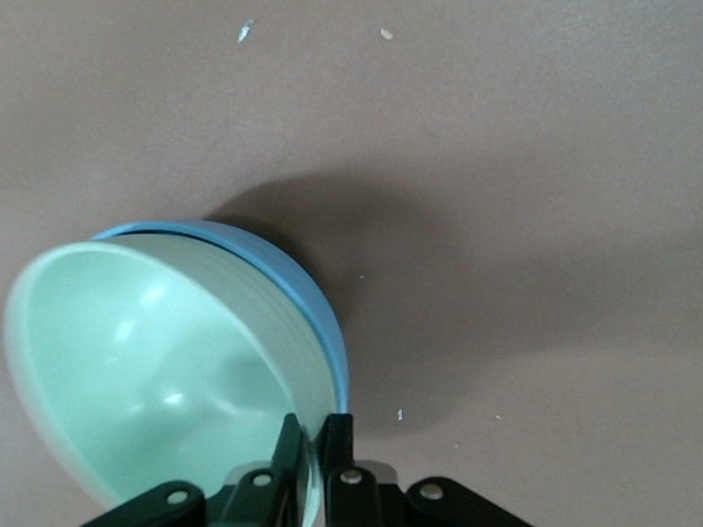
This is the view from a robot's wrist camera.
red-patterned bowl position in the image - can't see any red-patterned bowl
pixel of the blue bowl - (291, 295)
real distance the green bowl at pixel (154, 369) to the spot at pixel (339, 336) - 88 mm
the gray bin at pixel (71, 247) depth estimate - can't see any gray bin
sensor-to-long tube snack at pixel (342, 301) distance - not in frame
